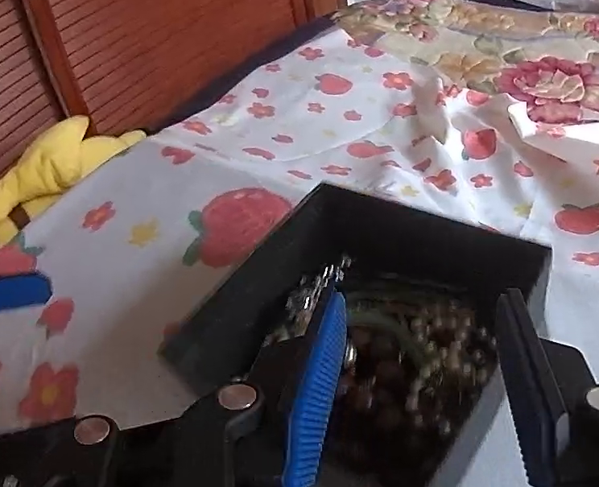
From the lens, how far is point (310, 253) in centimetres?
27.0

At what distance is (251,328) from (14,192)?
530mm

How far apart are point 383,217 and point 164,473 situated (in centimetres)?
19.1

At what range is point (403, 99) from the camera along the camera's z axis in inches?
37.27

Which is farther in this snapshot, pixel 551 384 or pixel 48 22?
pixel 48 22

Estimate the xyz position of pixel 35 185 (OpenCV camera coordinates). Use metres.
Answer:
(-0.371, -0.065, 0.615)

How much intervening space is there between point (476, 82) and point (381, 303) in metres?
0.85

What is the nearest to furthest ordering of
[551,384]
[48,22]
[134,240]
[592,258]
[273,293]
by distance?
[551,384] → [273,293] → [134,240] → [592,258] → [48,22]

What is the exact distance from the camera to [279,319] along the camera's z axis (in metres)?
0.26

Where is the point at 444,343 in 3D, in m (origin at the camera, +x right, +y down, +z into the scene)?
(0.065, 0.047, 0.219)

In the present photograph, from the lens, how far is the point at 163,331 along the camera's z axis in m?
0.30

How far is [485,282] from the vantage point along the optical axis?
22.3 centimetres

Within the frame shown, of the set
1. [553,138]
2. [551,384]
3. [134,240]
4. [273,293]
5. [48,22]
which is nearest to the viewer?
[551,384]

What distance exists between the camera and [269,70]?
3.325 ft

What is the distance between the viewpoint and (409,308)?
0.24 metres

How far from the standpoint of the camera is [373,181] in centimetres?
65.7

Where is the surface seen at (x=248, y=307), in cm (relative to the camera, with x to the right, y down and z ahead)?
(-2.6, 3.2, 24.7)

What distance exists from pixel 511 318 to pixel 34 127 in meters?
0.97

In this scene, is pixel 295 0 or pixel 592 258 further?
pixel 295 0

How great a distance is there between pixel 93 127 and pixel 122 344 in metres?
0.75

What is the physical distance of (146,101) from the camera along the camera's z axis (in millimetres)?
1007

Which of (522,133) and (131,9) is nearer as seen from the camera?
(522,133)

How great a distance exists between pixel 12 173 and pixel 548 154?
0.80m
